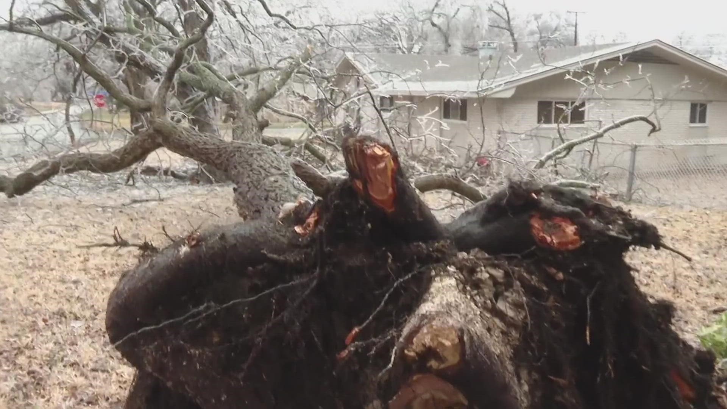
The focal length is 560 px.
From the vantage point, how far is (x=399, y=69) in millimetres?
6156

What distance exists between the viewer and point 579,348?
3.74 ft

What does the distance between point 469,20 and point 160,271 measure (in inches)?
207

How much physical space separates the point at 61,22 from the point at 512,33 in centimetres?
462

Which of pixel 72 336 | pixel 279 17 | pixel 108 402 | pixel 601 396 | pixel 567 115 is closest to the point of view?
pixel 601 396

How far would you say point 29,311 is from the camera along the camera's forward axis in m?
3.10

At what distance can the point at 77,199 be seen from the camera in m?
5.84

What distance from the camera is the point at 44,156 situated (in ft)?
19.2

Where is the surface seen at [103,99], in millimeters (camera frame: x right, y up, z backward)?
(-2767, 1114, -5934)

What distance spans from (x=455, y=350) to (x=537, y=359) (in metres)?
0.36

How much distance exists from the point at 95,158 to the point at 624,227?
4321mm

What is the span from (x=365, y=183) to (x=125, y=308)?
0.74 m

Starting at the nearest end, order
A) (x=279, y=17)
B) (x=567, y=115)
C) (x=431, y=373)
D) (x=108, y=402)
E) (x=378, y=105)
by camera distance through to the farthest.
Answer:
(x=431, y=373)
(x=108, y=402)
(x=378, y=105)
(x=279, y=17)
(x=567, y=115)

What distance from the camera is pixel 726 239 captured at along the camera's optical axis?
14.6 feet

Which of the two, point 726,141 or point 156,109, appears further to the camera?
point 726,141

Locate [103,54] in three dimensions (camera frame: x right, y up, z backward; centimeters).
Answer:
(-264, 152, -566)

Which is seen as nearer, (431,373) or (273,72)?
(431,373)

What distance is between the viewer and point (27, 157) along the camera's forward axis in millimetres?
6125

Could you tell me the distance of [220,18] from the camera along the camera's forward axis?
217 inches

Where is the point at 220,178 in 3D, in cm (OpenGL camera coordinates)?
(-179, 32, -696)

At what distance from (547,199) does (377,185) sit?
34 cm

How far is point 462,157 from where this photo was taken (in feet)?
19.8
